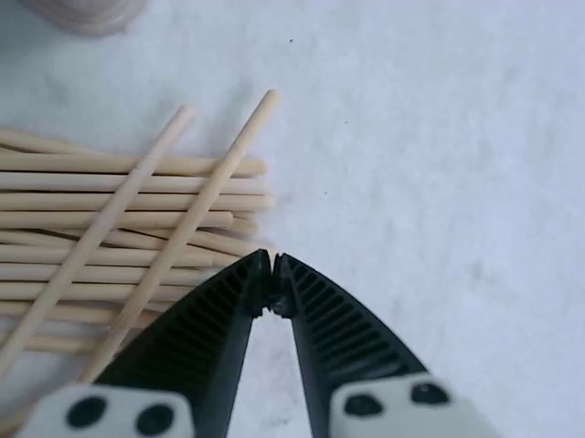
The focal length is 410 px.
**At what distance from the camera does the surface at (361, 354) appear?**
91 mm

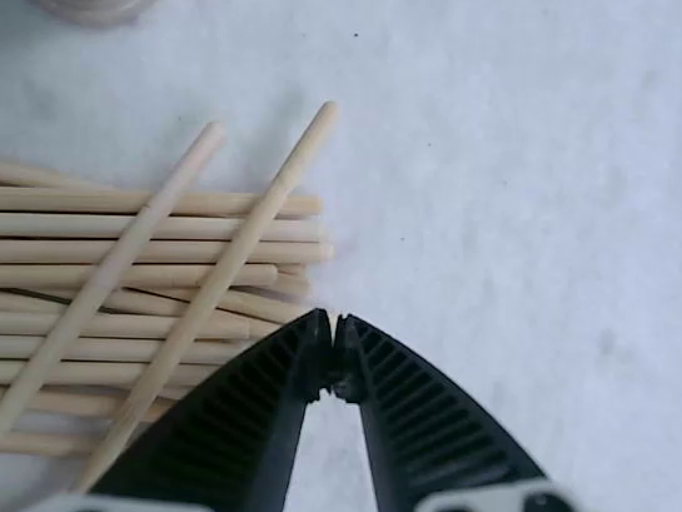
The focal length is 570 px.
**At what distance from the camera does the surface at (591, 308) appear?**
181 mm

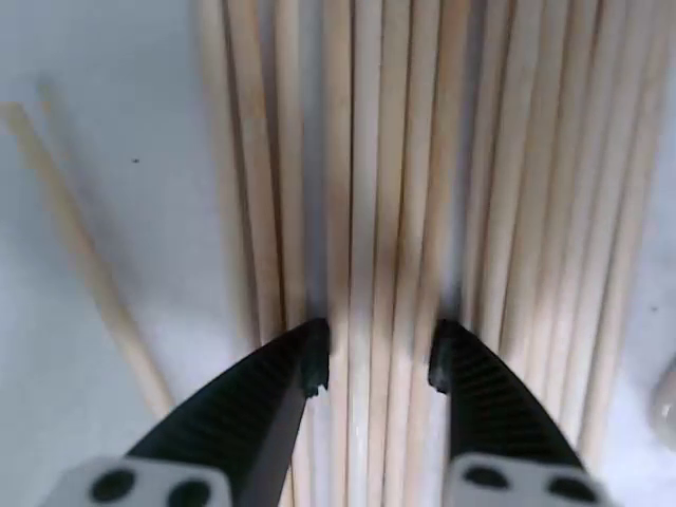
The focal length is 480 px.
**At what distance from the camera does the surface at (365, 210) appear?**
122 mm

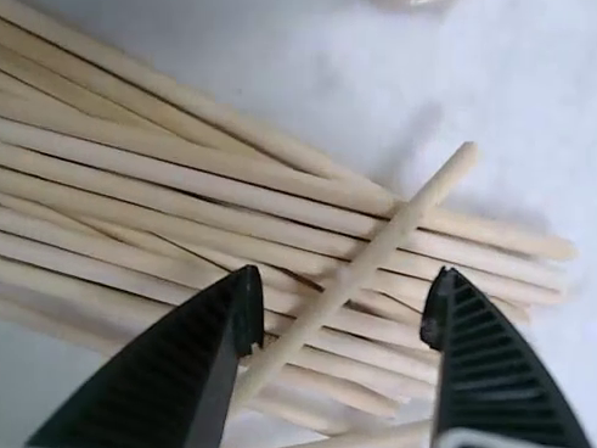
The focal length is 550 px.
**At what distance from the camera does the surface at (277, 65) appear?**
151 mm

